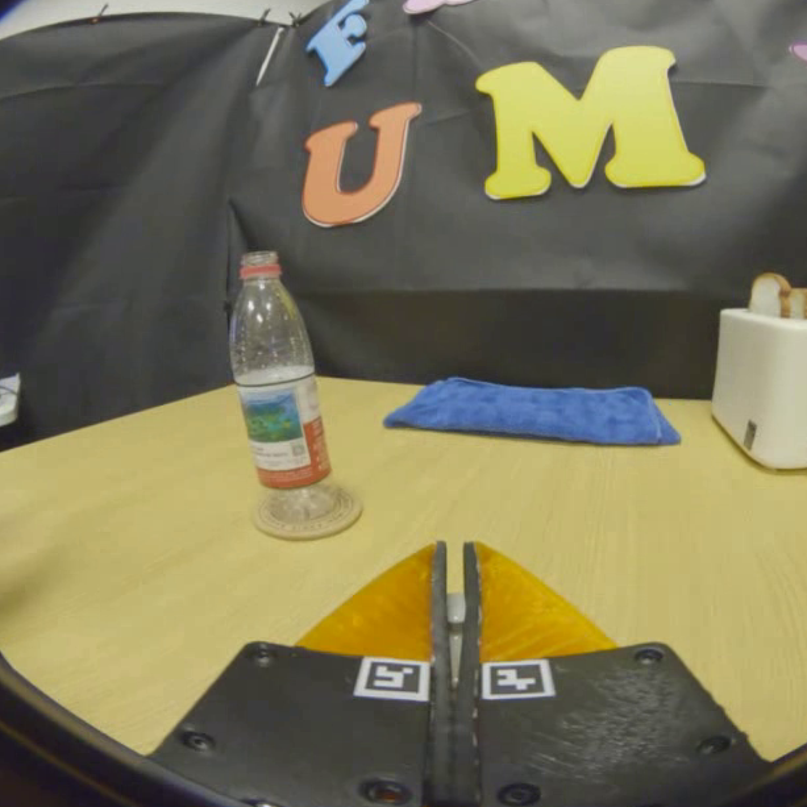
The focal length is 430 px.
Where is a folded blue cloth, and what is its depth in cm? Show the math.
Position in the image: (535, 412)
Edge pixels: (401, 405), (667, 419)
Apparent size = √((667 - 401)² + (419 - 405)²) = 266 px
Physical size ≈ 35.3 cm
Depth = focal length · physical size / apparent size = 430 · 35.3 / 266 = 57.1 cm
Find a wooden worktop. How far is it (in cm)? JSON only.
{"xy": [695, 564], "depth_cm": 23.4}
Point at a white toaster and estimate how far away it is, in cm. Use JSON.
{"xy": [791, 386], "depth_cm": 31.7}
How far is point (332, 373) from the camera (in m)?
1.001
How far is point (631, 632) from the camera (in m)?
0.183
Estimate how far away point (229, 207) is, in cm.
107.4
